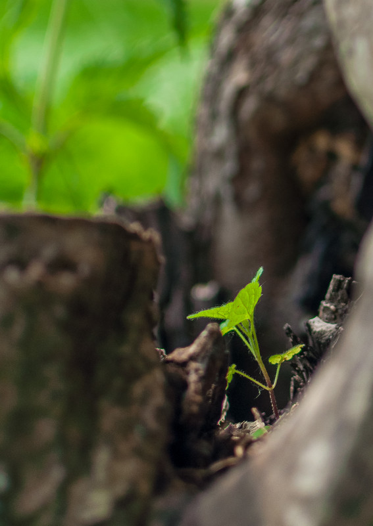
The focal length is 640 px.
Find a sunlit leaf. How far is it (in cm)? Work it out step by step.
Position in the image: (214, 312)
Opposite edges: (187, 317), (230, 309)
Size in pixels = sqrt((230 - 187)^2 + (317 - 309)^2) = 44 px
Actual size: about 1.8 cm
Distance = focal length * actual size / size in pixels = 640 * 1.8 / 44 = 26.2 cm
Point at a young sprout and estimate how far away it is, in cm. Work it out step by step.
Position in the image: (248, 333)
Opposite edges: (235, 298), (278, 416)
Size in pixels = sqrt((278 - 235)^2 + (416 - 298)^2) = 126 px
Actual size: about 5.1 cm
Distance = focal length * actual size / size in pixels = 640 * 5.1 / 126 = 25.9 cm
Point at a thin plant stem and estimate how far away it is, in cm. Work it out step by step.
Position in the image: (265, 375)
Opposite edges: (251, 324), (277, 419)
Size in pixels = sqrt((277 - 251)^2 + (419 - 324)^2) = 98 px
Actual size: about 4.2 cm
Distance = focal length * actual size / size in pixels = 640 * 4.2 / 98 = 27.4 cm
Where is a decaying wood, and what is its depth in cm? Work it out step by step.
Position in the image: (198, 395)
Opposite edges: (191, 466), (208, 324)
Size in pixels = sqrt((208 - 191)^2 + (466 - 324)^2) = 143 px
Actual size: about 5.4 cm
Distance = focal length * actual size / size in pixels = 640 * 5.4 / 143 = 24.2 cm
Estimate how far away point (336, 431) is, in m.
0.18
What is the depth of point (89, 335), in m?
0.22
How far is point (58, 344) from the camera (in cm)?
21.1
